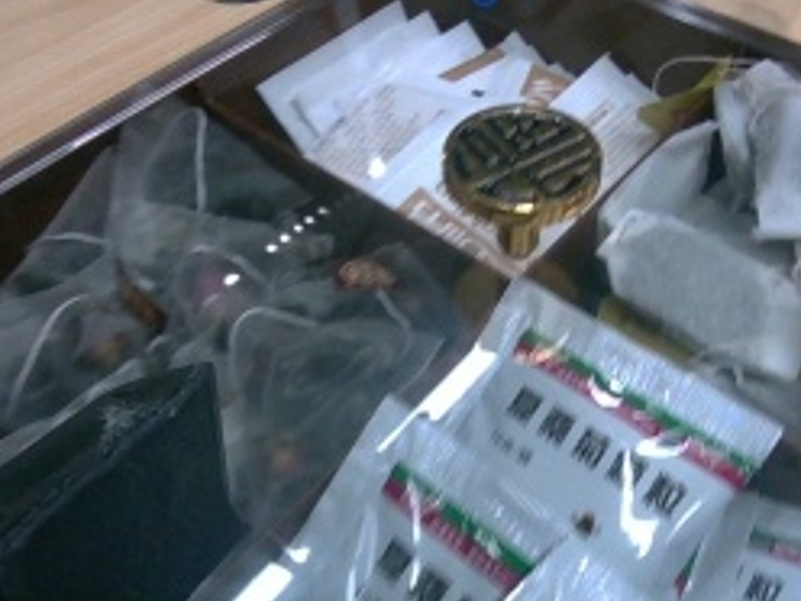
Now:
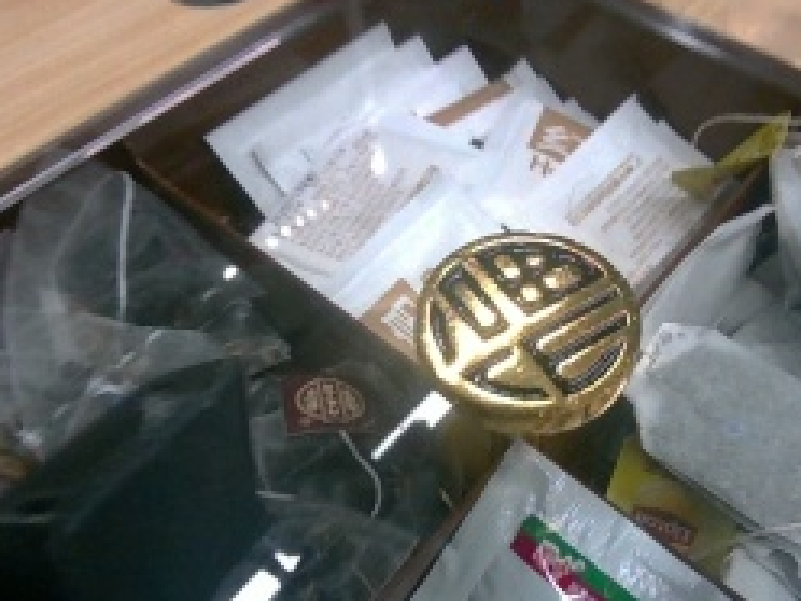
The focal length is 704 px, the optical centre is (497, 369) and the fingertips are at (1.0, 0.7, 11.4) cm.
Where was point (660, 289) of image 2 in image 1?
[625, 183]
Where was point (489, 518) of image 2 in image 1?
[497, 332]
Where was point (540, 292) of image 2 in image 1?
[530, 140]
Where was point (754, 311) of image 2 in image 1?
[708, 217]
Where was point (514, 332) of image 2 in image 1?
[511, 164]
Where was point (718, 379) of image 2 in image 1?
[674, 247]
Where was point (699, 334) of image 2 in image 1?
[658, 217]
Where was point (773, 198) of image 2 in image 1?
[716, 118]
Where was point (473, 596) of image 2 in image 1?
[485, 392]
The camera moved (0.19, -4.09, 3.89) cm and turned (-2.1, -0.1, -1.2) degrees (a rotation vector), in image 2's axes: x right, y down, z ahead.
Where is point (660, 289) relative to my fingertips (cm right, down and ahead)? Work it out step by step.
Same point in image 1: (625, 183)
Lens distortion: small
Without the rotation = (625, 183) rotated by (2.1, 0.1, 1.2) degrees = (632, 158)
Shift in y = 158 - 289 = -131 px
Pixels from centre = 158 - 369 = -211 px
Depth = (focal length · move down - pixels from centre · move ahead) / shift = (704 · (-4.09) - (-211) · 3.89) / (-131) = (-2879.36 - (-820.79)) / (-131) = -2058.57 / (-131) = 15.7 cm
Right of the camera = (x - centre x) · depth / focal length = (660 - 497) · 15.7 / 704 = 3.6 cm
Down from the camera = (y - centre y) · depth / focal length = (289 - 369) · 15.7 / 704 = -1.8 cm
From the fingertips = (right, down, depth) - fingertips = (3.6, -1.8, 15.7) - (1.0, 0.7, 11.4) = (2.6, -2.5, 4.3) cm
Would closing now pinch that exact spot? no
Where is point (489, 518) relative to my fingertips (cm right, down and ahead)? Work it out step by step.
Same point in image 1: (497, 332)
Lens distortion: small
Without the rotation = (497, 332) rotated by (2.1, 0.1, 1.2) degrees = (499, 306)
Shift in y = 306 - 518 = -212 px
Pixels from centre = 306 - 369 = -63 px
Depth = (focal length · move down - pixels from centre · move ahead) / shift = (704 · (-4.09) - (-63) · 3.89) / (-212) = (-2879.36 - (-245.07)) / (-212) = -2634.29 / (-212) = 12.4 cm
Right of the camera = (x - centre x) · depth / focal length = (489 - 497) · 12.4 / 704 = -0.1 cm
Down from the camera = (y - centre y) · depth / focal length = (518 - 369) · 12.4 / 704 = 2.6 cm
From the fingertips = (right, down, depth) - fingertips = (-0.1, 2.6, 12.4) - (1.0, 0.7, 11.4) = (-1.1, 1.9, 1.0) cm
Would closing now pinch that exact spot? no
